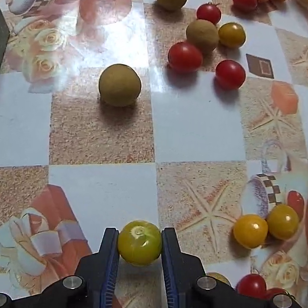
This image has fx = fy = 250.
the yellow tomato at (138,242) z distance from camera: 11 cm
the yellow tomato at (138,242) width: 2 cm
